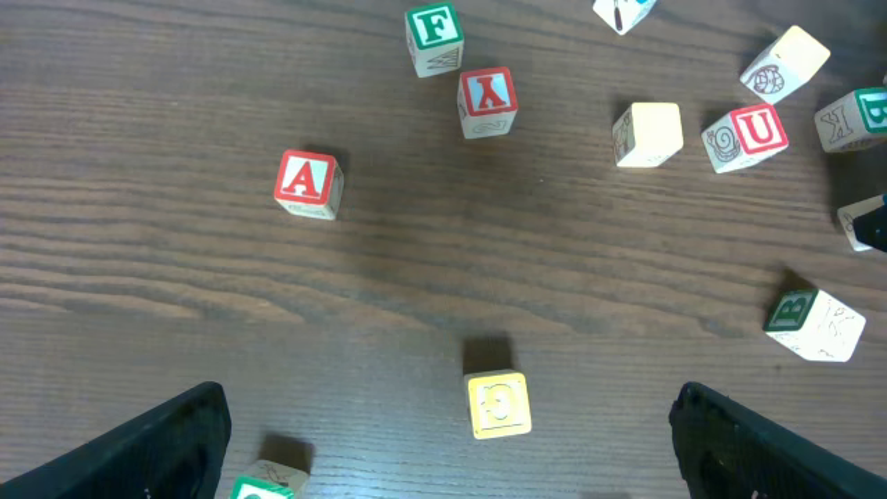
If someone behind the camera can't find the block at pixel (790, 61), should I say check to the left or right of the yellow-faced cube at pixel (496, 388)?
right
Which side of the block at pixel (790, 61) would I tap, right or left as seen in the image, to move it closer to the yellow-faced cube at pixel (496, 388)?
right
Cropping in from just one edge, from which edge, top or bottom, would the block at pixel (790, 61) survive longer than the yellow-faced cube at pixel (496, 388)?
bottom
